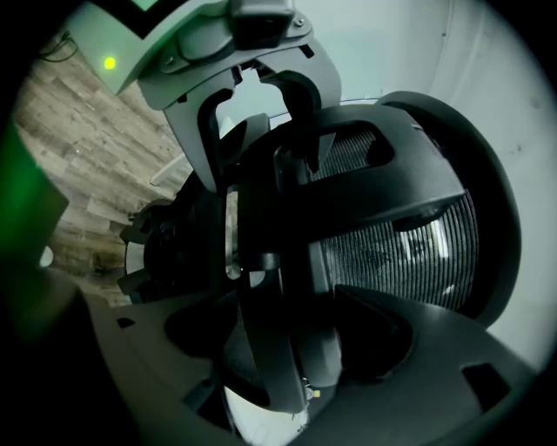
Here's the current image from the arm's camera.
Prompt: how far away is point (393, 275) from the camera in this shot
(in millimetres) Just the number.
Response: 685

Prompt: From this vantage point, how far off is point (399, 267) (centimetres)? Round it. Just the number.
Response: 69

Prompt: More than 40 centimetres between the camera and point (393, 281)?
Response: Yes.

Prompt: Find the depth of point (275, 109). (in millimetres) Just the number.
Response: 1384

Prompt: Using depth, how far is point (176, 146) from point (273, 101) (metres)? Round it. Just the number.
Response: 1.24

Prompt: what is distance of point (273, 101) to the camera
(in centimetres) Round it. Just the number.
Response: 129

